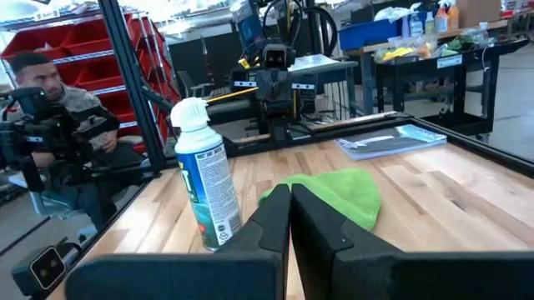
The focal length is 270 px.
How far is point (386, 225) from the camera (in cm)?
38.0
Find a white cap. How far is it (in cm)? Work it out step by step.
Position in the image: (189, 117)
Edge pixels: (171, 117), (206, 111)
Size in pixels = √((206 - 171)² + (117 - 111)²) = 36 px
True size ≈ 4.5 cm
Depth = focal length · true size / size in pixels = 270 · 4.5 / 36 = 33.8 cm
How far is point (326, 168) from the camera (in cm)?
59.3
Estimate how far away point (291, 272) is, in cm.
33.3
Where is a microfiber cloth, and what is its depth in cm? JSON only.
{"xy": [345, 187], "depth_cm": 42.0}
